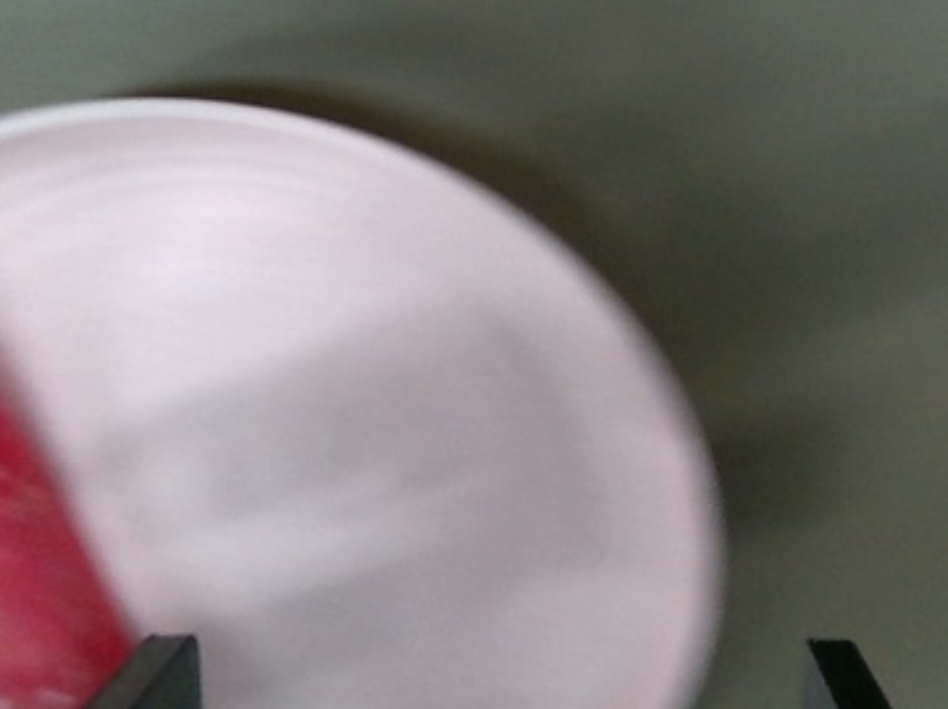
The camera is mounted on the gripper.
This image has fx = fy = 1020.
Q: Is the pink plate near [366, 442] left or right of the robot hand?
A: Left
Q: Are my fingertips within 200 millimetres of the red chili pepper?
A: Yes
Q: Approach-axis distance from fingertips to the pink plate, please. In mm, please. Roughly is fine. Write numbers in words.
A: Fifty-five millimetres
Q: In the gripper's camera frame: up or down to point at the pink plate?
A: Up
